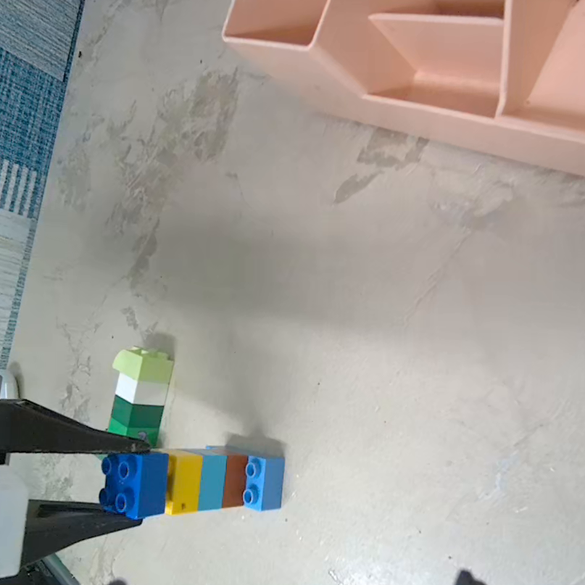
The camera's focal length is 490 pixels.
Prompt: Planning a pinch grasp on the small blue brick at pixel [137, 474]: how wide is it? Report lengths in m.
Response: Approximately 0.032 meters

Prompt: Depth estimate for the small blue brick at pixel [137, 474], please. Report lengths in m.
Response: Approximately 0.265 meters

